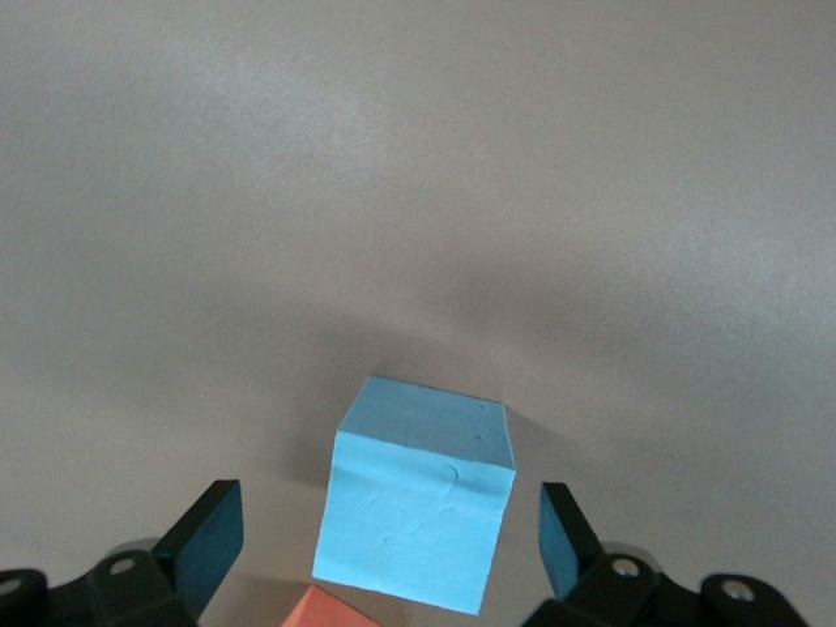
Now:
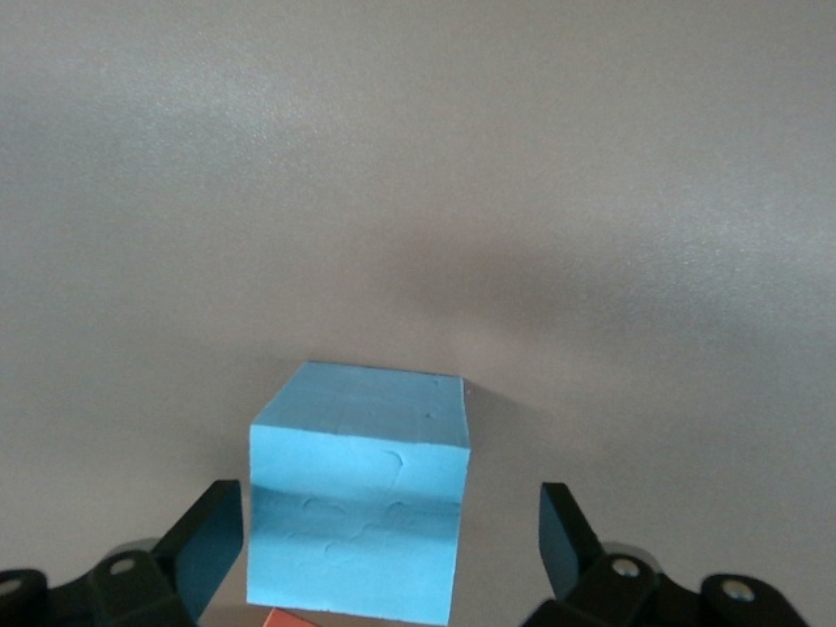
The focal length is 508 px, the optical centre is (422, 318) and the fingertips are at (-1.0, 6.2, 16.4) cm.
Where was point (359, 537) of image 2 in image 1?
[414, 533]
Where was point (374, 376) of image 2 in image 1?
[430, 396]
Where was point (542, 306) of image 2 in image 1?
[573, 332]
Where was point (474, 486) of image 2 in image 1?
[515, 501]
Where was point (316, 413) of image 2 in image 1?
[387, 426]
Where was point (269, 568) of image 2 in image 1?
[335, 551]
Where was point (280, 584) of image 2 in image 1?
[342, 564]
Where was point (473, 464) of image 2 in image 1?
[516, 482]
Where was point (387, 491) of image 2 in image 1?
[442, 498]
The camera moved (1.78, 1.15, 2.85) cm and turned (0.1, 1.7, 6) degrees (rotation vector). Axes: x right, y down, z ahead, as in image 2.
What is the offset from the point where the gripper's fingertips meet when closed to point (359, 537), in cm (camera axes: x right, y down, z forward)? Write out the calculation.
In image 1: (414, 533)
Lens distortion: small
Without the rotation = (414, 533) rotated by (-0.1, -1.7, -6) degrees = (422, 535)
Parallax in x = 422 − 359 = 63 px
Pixels from centre = 422 − 422 = 0 px
Depth = (focal length × move right − pixels from centre × move ahead) ÷ parallax = (508 × 1.78 − 0 × 2.85) ÷ 63 = (904.24 − 0) ÷ 63 = 904.24 ÷ 63 = 14.4 cm
Right of the camera = (x − centre x) × depth ÷ focal length = (359 − 422) × 14.4 ÷ 508 = -1.8 cm
Down from the camera = (y − centre y) × depth ÷ focal length = (537 − 318) × 14.4 ÷ 508 = 6.2 cm
From the fingertips = (right, down, depth) − fingertips = (-1.8, 6.2, 14.4) − (-1.0, 6.2, 16.4) = (-0.8, 0.0, -2.0) cm
Is that point where the fingertips would close? yes
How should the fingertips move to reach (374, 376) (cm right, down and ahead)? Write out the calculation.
In image 1: (430, 396)
Lens distortion: small
Without the rotation = (430, 396) rotated by (-0.1, -1.7, -6) degrees = (423, 396)
Parallax in x = 423 − 374 = 49 px
Pixels from centre = 423 − 422 = 1 px
Depth = (focal length × move right − pixels from centre × move ahead) ÷ parallax = (508 × 1.78 − 1 × 2.85) ÷ 49 = (904.24 − 2.85) ÷ 49 = 901.39 ÷ 49 = 18.4 cm
Right of the camera = (x − centre x) × depth ÷ focal length = (374 − 422) × 18.4 ÷ 508 = -1.7 cm
Down from the camera = (y − centre y) × depth ÷ focal length = (376 − 318) × 18.4 ÷ 508 = 2.1 cm
From the fingertips = (right, down, depth) − fingertips = (-1.7, 2.1, 18.4) − (-1.0, 6.2, 16.4) = (-0.7, -4.1, 2.0) cm
Is that point where the fingertips would close? no
